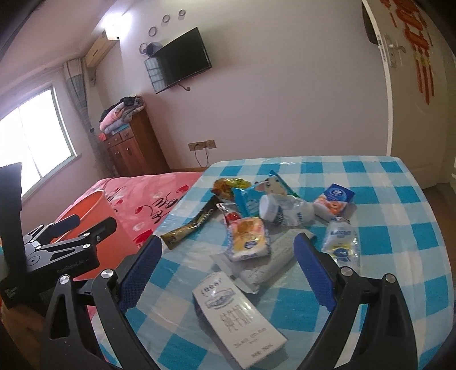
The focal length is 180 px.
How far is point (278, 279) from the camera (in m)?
0.213
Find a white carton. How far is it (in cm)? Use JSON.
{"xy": [238, 316], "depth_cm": 15.8}
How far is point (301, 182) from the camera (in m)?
0.371
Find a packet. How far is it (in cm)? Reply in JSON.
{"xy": [248, 239], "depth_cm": 24.6}
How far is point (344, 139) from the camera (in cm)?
117.2
